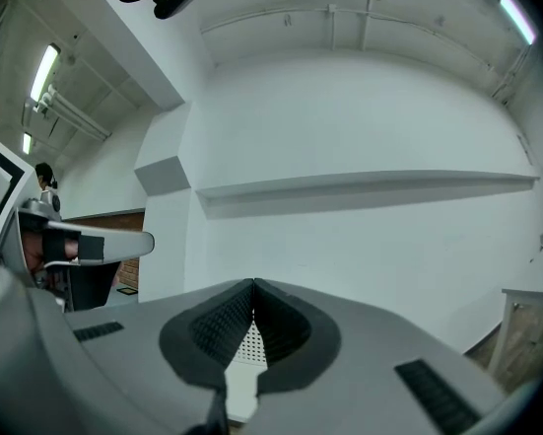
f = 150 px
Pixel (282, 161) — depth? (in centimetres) 75.4cm
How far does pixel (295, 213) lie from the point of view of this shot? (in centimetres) 84.9cm
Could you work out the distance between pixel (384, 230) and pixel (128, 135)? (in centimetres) 260.1cm
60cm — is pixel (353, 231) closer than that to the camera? No
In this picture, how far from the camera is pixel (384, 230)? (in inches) 29.9in
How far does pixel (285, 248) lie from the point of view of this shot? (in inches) 32.2in
